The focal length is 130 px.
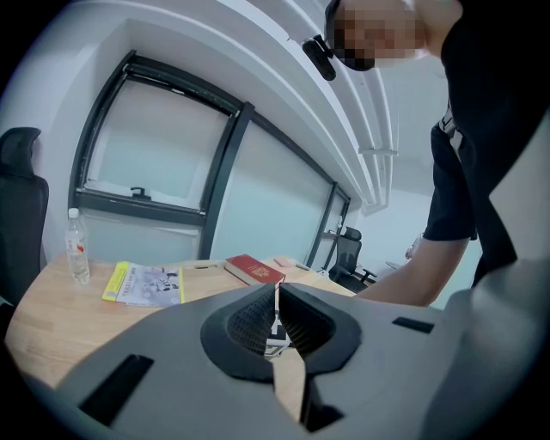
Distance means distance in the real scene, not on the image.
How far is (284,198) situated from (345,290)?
1.051 metres

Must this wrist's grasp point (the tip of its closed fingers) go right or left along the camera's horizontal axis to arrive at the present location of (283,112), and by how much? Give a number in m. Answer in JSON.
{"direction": "right", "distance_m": 0.051}

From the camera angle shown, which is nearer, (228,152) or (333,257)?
(228,152)

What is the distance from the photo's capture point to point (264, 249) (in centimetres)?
143.7

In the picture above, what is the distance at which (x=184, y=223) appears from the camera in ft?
2.535

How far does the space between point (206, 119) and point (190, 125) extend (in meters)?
0.119

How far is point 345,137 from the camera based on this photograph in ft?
3.856

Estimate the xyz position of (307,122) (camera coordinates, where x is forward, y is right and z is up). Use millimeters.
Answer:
(891, 256, 779)

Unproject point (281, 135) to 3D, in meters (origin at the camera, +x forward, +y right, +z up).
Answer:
(1.115, 0.058, 0.800)

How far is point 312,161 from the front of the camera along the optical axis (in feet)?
5.037

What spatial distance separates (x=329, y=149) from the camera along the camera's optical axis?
1213mm

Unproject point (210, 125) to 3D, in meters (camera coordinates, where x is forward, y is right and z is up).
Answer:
(0.723, -0.446, 0.646)

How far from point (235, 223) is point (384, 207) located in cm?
388.7

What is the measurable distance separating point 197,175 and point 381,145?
1713 mm

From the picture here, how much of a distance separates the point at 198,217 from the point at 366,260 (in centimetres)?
397.0

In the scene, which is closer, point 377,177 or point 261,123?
point 261,123

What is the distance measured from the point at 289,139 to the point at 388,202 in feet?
10.476

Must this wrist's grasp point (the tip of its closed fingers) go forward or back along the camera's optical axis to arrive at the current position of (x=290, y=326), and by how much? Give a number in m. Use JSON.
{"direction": "back", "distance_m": 0.025}

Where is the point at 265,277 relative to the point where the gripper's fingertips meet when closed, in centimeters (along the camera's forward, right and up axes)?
(46.8, -5.6, -21.8)

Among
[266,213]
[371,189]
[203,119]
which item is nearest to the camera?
[203,119]

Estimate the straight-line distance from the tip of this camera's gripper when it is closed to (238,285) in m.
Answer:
0.510

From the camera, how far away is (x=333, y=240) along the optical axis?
2831mm

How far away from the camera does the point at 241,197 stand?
1.086 m

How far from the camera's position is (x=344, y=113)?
2.825 ft

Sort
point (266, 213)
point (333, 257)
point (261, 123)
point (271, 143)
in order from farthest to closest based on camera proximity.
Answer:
point (333, 257) → point (266, 213) → point (271, 143) → point (261, 123)

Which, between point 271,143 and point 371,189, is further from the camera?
point 371,189

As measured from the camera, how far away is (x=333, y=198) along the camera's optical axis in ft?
7.046
